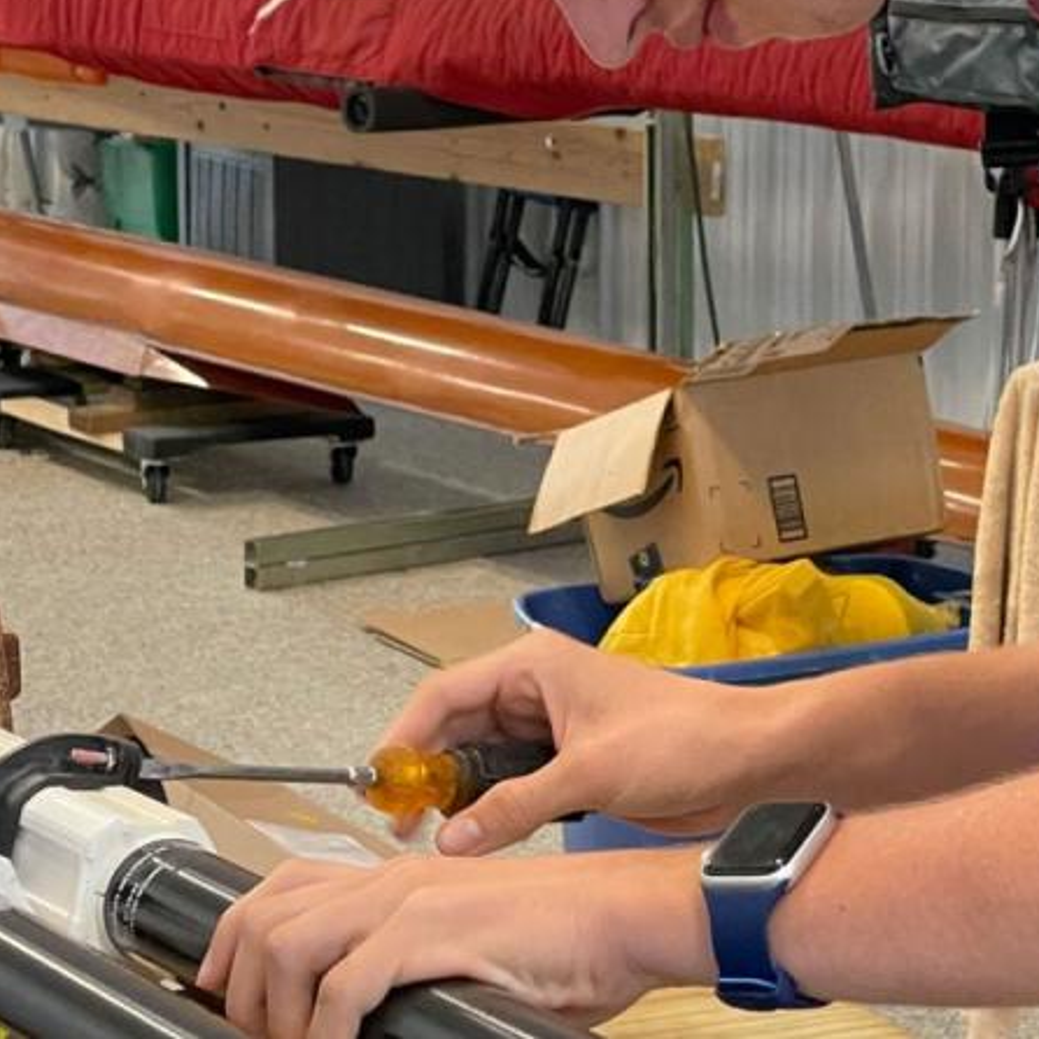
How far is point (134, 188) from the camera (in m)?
7.361
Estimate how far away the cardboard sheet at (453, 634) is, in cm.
370.1
